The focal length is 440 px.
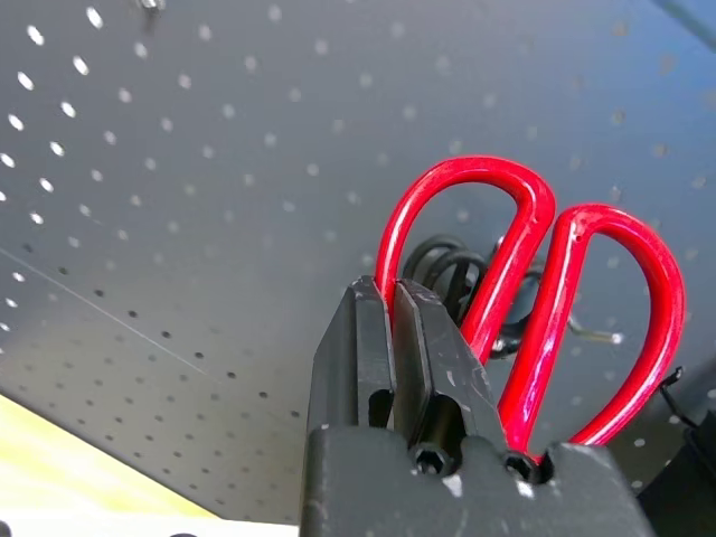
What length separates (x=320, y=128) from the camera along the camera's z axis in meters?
0.20

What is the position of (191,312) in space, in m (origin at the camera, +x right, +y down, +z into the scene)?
(-0.094, 0.023, 0.256)

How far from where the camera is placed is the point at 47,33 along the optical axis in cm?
19.7

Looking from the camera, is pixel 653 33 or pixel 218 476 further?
pixel 218 476

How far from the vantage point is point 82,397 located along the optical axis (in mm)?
306

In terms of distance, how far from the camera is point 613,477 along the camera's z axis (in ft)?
0.20

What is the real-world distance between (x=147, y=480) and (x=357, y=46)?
33.1cm

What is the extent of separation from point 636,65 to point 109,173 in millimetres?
243

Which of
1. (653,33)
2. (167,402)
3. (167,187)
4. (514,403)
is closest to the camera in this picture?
(514,403)

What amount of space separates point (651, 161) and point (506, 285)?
0.403 ft

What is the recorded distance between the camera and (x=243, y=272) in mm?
237

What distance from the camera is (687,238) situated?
193mm

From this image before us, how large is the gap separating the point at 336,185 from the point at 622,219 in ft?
0.42

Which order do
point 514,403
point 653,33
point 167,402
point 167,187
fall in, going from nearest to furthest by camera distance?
point 514,403
point 653,33
point 167,187
point 167,402

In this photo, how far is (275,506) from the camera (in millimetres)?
327

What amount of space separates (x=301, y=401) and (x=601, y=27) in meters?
0.24

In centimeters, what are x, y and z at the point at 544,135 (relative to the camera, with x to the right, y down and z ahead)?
(8.0, -5.8, 18.3)

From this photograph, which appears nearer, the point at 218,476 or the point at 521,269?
the point at 521,269

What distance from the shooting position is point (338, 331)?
0.10 metres

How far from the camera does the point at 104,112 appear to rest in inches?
8.24

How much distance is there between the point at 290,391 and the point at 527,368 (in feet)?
0.64

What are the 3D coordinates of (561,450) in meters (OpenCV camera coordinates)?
(0.031, 0.027, 0.065)

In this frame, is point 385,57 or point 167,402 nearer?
point 385,57
